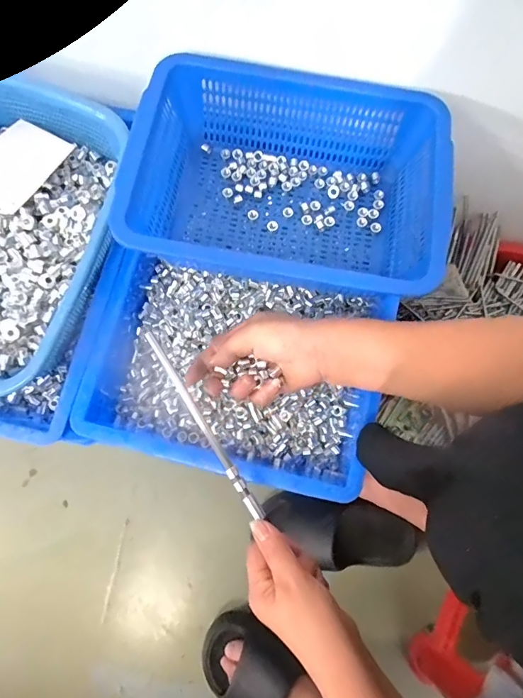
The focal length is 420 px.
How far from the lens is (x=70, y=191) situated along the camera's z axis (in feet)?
1.675

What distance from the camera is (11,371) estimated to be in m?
0.469

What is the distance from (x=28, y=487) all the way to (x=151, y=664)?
354 mm

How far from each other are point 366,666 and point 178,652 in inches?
18.23

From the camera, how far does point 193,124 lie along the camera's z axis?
493mm

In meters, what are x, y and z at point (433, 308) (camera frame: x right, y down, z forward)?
(0.259, -0.061, 0.634)

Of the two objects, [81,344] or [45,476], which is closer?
[81,344]

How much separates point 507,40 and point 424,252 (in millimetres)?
327

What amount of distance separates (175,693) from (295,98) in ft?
2.731

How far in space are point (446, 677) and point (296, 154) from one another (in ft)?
2.358

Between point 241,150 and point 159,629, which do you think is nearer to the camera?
point 241,150

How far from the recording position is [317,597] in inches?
13.30

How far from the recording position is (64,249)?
0.492 metres

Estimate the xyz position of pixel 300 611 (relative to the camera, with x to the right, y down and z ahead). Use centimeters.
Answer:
(3.1, 20.7, 33.2)

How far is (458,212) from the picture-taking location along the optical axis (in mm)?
608

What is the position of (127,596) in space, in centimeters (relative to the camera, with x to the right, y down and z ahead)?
(-22.3, 41.4, 70.3)

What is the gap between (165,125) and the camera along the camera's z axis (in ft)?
1.470

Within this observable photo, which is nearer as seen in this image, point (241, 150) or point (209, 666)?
point (241, 150)

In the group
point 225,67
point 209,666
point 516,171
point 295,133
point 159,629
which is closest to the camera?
point 225,67

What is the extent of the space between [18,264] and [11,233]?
0.037 metres

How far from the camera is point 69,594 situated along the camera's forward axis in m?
0.719

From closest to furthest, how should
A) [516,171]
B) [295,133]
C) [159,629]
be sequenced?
1. [295,133]
2. [516,171]
3. [159,629]

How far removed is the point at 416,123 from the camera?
0.452 metres
